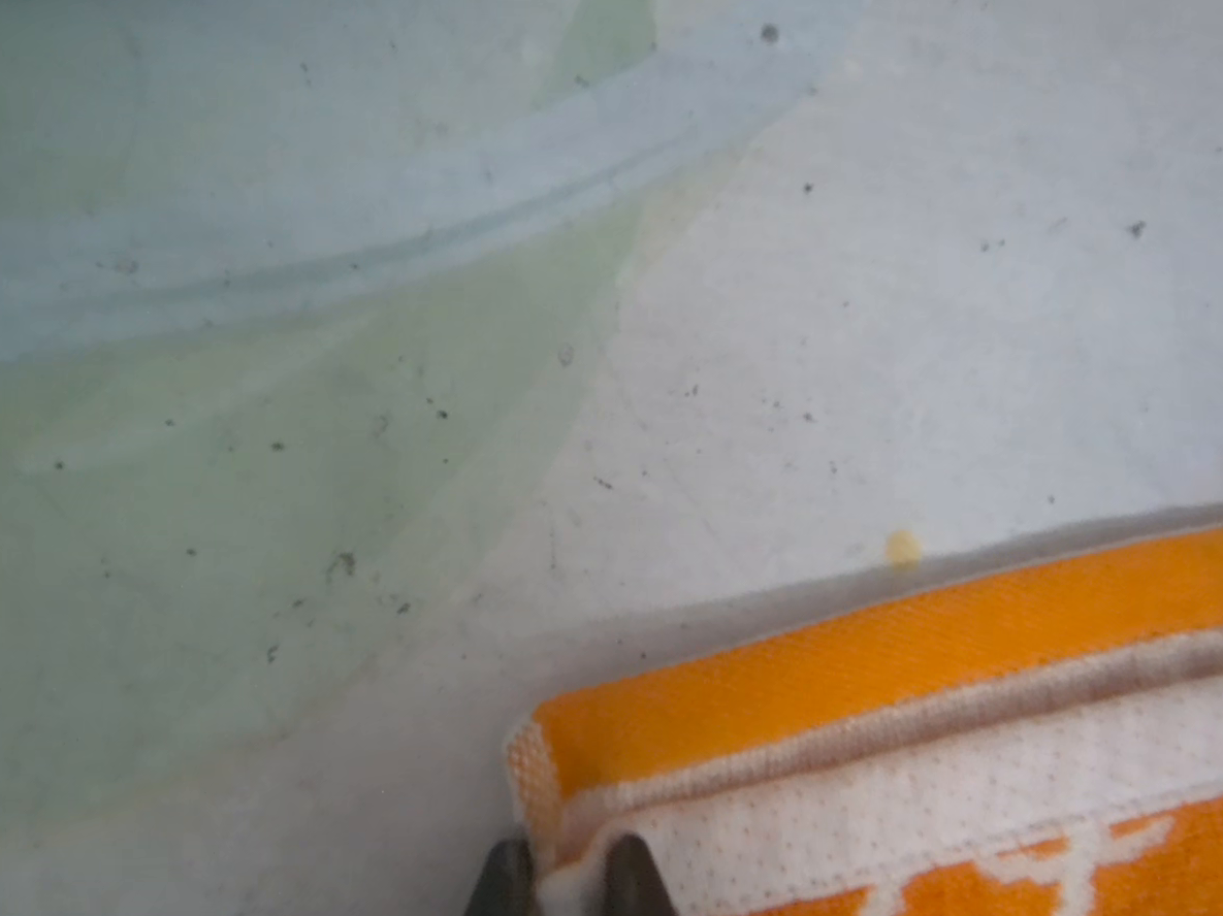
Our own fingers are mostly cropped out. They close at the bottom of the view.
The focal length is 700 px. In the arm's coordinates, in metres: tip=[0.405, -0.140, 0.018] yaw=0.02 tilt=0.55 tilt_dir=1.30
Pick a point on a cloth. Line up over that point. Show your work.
Cloth: pixel (1123, 835)
Spot straight below the gripper: (565, 889)
Error right in the image ~ 0.086 m
Error up in the image ~ 0.001 m
Image right, in the arm's axes = (cos(yaw), sin(yaw)) = (cos(0.02), sin(0.02)) = (1.000, 0.020)
Image up, in the arm's axes = (-sin(yaw), cos(yaw)) = (-0.020, 1.000)
Move = error right * image right + error up * image up = 0.086 * (1.000, 0.020) + 0.001 * (-0.020, 1.000) = (0.086, 0.003) m
Goal = tip + move = (0.405, -0.140) + (0.086, 0.003) = (0.491, -0.137) m
Distance to move = sqrt(0.086**2 + 0.003**2) = 0.086 m
Lined up before moving (within 0.02 m)? 0.086 >= 0.02, so no
